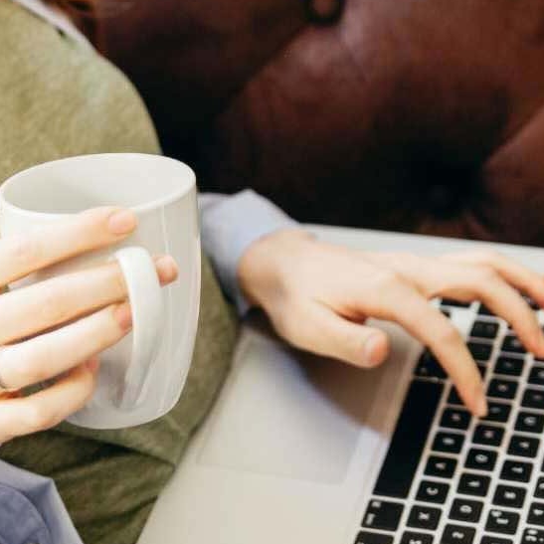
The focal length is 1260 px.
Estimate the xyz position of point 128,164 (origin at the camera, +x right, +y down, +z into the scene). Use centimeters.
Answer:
(-7, -5, 59)

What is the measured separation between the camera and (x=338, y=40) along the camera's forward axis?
1.11 meters

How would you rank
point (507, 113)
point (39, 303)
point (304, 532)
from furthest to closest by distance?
point (507, 113) > point (304, 532) > point (39, 303)

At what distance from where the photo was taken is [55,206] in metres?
0.58

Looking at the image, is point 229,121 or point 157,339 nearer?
point 157,339

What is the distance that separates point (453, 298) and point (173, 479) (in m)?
0.25

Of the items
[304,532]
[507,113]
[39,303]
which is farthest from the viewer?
[507,113]

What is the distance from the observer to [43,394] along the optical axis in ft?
1.78

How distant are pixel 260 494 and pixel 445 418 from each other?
0.15 meters

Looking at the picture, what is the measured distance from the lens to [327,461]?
88 cm

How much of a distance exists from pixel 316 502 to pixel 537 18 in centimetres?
48

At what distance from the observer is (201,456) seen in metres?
0.89

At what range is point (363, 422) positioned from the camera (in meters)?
0.91

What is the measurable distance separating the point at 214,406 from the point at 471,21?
409mm

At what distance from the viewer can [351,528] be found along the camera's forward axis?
82 cm

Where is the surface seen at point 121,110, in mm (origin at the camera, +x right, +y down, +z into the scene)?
(-112, -120, 940)

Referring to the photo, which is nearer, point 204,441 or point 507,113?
point 204,441

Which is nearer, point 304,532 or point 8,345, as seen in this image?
point 8,345

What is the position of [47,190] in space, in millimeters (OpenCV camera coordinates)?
(-103, -38, 579)

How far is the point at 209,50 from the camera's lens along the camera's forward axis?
3.68 feet

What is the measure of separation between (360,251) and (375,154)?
216 millimetres

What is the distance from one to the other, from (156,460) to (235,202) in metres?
0.23

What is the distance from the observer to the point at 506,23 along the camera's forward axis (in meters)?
1.08
